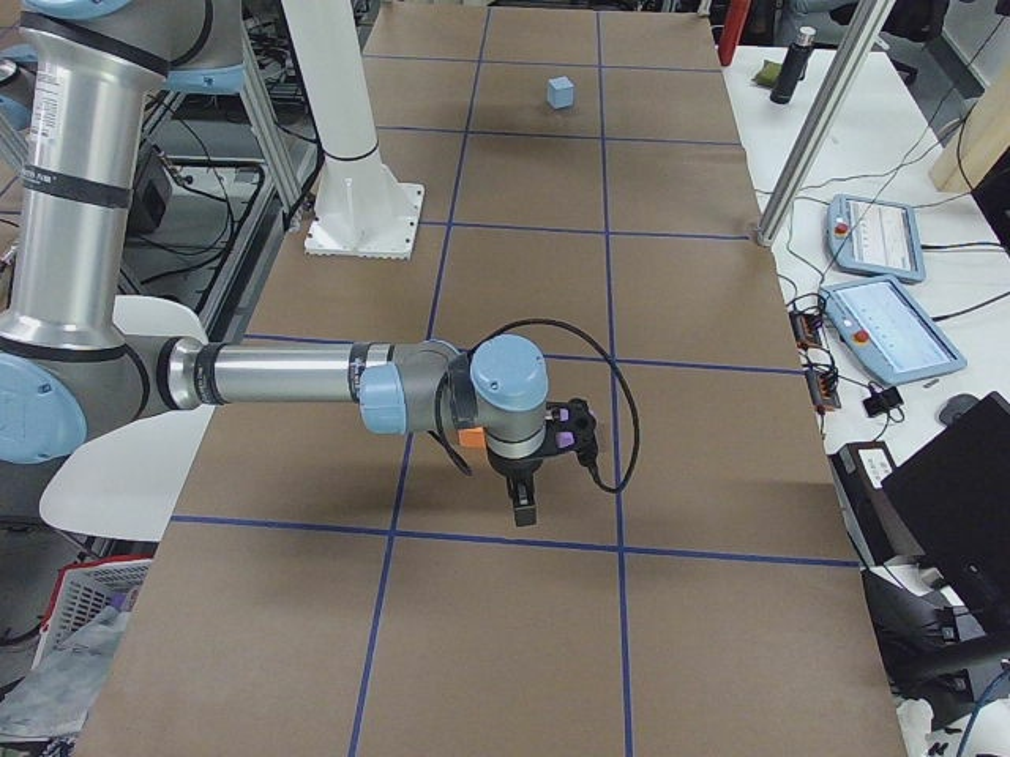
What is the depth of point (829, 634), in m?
0.926
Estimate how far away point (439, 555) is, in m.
0.996
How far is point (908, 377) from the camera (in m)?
1.305
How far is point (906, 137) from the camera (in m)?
1.870
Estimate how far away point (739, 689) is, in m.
0.881
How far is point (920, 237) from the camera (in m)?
1.585
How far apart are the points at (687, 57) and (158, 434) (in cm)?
201.5
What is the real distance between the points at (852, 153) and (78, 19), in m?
2.006
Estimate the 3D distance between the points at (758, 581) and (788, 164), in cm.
87.8
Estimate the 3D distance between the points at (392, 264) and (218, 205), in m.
1.581
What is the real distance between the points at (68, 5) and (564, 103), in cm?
147.1
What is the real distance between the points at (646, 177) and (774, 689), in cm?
123.0
